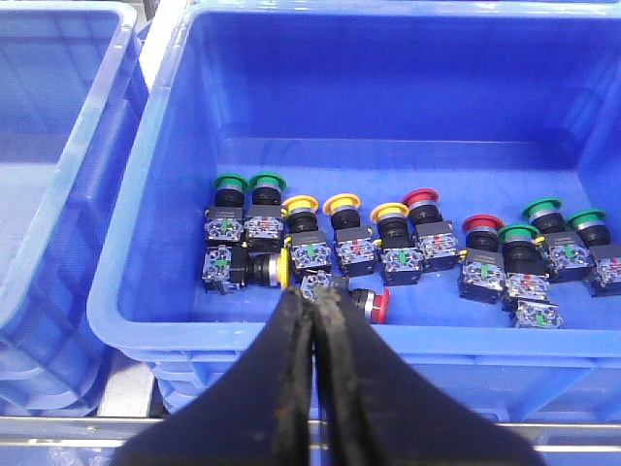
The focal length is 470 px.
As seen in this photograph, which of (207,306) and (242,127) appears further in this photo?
(242,127)

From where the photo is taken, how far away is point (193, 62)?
0.428m

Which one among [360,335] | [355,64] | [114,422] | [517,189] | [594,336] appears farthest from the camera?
[517,189]

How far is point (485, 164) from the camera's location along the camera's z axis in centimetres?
53.9

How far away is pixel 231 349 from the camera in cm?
24.7

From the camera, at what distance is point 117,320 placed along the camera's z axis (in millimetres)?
253

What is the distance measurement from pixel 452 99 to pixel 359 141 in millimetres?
112

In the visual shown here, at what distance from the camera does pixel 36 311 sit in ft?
0.935

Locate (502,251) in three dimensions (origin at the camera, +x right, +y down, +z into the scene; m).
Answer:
(0.179, 0.038, 0.448)

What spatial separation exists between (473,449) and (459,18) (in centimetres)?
44.2

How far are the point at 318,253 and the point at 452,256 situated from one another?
0.123 meters

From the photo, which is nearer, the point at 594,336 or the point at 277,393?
the point at 277,393

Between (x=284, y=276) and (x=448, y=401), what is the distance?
1.152 ft

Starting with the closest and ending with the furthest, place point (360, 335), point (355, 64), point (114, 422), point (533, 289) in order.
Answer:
point (360, 335) → point (114, 422) → point (533, 289) → point (355, 64)

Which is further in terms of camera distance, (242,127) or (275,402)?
(242,127)

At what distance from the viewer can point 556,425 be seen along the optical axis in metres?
0.356

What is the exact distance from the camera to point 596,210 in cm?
45.3

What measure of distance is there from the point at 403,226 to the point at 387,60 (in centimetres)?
16.4

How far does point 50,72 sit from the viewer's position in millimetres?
485

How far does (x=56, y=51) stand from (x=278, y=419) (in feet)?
1.654

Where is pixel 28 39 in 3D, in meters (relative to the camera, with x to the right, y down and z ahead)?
(-0.269, -0.164, 0.456)

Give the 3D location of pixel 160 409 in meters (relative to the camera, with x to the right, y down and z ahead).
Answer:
(-0.117, 0.153, 0.372)

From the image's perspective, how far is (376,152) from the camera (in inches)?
21.55
